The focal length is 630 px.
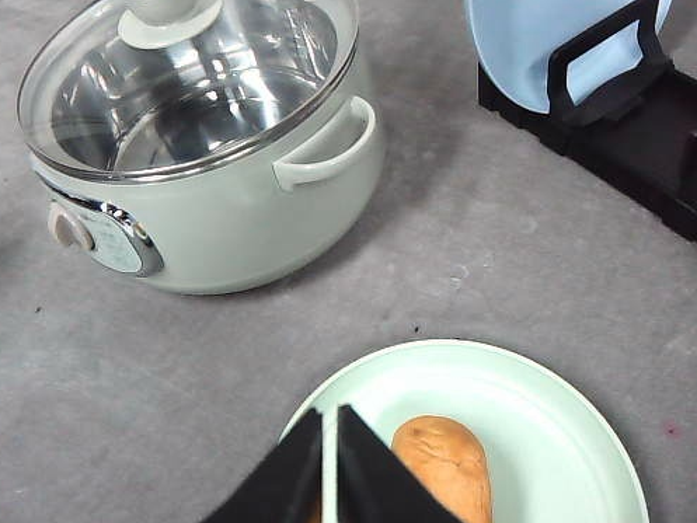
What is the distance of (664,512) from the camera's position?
340mm

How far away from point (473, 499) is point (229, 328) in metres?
0.219

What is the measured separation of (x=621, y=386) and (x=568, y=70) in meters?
0.250

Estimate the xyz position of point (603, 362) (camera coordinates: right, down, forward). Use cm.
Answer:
(15.7, 6.2, 39.6)

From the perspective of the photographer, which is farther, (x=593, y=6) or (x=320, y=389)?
(x=593, y=6)

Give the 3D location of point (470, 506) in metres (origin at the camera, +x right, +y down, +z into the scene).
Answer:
(0.058, 0.117, 0.304)

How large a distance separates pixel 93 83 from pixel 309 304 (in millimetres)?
241

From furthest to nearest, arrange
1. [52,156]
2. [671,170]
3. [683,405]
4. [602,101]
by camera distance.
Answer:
[602,101]
[671,170]
[52,156]
[683,405]

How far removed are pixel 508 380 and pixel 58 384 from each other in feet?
1.023

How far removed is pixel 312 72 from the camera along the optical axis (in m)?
0.500

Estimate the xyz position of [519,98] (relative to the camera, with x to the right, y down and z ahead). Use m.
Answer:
(0.129, -0.123, 0.488)

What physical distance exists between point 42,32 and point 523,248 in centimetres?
63.8

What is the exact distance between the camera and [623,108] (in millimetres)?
502

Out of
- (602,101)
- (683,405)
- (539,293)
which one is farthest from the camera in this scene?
(602,101)

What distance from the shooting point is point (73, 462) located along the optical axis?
41.0cm

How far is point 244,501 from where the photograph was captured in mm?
86

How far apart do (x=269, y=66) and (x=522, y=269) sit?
262 mm

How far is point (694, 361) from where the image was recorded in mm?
388

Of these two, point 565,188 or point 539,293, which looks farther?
point 565,188

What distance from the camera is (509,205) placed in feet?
1.582

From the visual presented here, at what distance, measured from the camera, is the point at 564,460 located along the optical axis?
357 mm

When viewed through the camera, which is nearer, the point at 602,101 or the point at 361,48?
the point at 361,48

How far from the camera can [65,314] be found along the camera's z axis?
488mm
